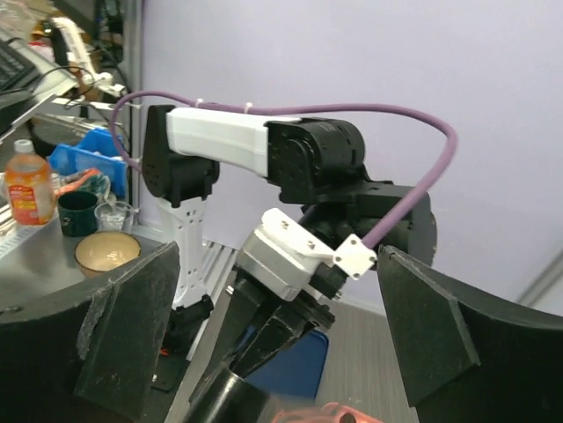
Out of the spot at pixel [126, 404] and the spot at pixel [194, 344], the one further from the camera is the spot at pixel [194, 344].
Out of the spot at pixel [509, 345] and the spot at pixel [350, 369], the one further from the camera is the spot at pixel [350, 369].
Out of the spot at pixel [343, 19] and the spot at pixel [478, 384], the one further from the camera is the spot at pixel [343, 19].
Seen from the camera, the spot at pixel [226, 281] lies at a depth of 83.8 cm.
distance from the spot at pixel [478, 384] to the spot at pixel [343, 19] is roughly 66.2 cm
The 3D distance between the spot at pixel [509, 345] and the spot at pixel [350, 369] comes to 72.5 cm.
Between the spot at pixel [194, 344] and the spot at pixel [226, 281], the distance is 18.5 cm.
